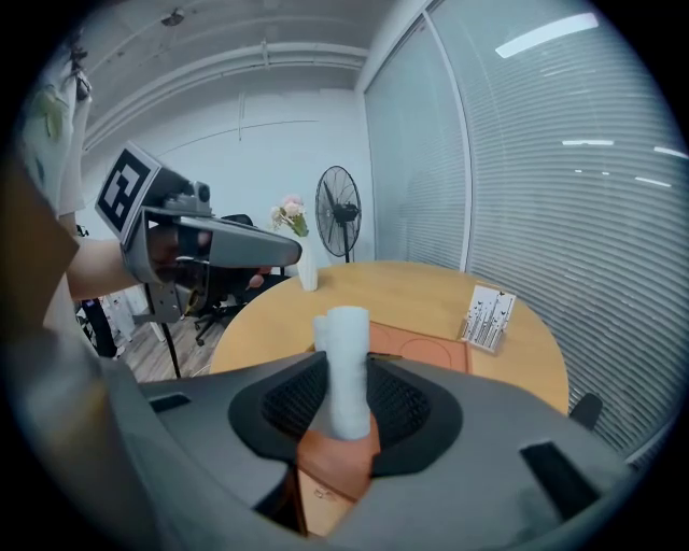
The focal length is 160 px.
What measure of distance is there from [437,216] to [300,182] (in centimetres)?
142.5

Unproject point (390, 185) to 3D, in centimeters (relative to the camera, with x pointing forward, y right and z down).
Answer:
(125.4, 38.8, -73.7)

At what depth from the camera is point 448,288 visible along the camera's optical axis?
564mm

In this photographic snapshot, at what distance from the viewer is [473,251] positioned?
0.659 meters

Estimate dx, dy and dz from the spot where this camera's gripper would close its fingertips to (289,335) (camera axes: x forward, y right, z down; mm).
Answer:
(284, -136, 109)

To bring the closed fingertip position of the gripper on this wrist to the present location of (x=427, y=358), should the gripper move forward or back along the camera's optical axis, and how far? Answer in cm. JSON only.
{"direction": "forward", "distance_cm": 10.1}

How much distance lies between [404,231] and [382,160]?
2.299 ft

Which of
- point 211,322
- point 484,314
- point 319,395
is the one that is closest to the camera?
point 319,395

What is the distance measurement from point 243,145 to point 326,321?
222.9cm

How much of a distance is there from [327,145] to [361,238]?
1.101m

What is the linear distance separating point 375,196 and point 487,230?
119.8cm

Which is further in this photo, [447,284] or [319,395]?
[447,284]

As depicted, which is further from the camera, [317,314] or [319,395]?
[317,314]

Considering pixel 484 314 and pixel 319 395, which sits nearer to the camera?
pixel 319 395

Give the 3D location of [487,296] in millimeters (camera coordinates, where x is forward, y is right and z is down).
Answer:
(290, 316, 53)

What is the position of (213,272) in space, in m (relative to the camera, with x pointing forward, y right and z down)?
(0.135, -0.129, 0.000)

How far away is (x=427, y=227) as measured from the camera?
939mm

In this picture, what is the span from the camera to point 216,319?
1.612 meters

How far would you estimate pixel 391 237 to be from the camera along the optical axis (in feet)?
4.597

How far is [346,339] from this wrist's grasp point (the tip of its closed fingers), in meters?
0.010

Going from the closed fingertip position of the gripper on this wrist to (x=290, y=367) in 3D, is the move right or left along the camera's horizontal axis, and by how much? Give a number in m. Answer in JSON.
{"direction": "left", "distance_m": 0.022}

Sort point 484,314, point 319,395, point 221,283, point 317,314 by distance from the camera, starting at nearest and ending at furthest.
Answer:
point 319,395, point 221,283, point 484,314, point 317,314

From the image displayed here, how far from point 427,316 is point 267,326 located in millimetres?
458

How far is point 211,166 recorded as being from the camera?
1367mm

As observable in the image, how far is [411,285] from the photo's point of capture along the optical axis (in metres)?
0.616

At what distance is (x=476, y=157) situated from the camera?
0.513m

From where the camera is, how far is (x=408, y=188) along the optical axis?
3.404ft
